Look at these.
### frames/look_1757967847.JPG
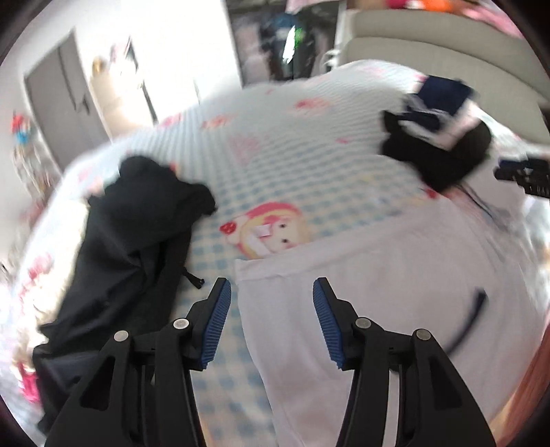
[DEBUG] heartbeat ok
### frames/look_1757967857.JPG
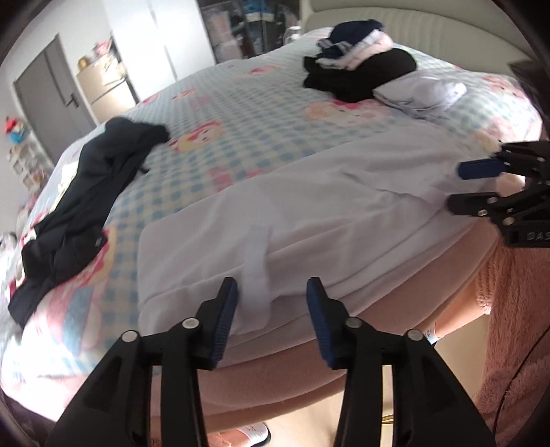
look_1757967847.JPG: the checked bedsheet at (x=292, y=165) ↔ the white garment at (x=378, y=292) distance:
0.283 m
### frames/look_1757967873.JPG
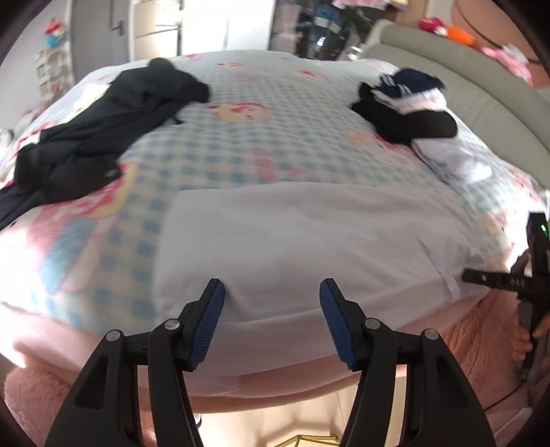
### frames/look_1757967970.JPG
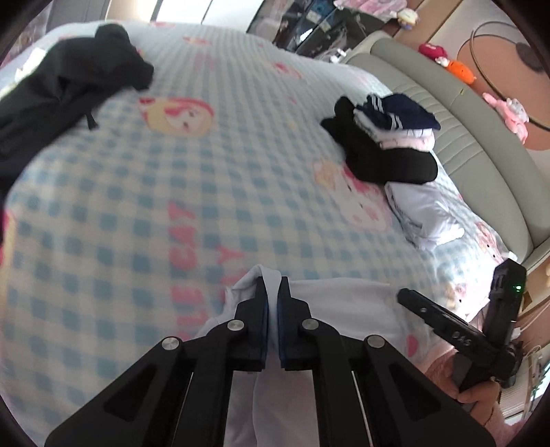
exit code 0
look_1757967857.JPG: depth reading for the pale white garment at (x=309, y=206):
0.176 m
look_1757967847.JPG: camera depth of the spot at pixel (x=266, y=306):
0.216 m
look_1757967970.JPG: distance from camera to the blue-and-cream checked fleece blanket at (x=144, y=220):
0.150 m
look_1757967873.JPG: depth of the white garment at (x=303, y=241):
0.159 m
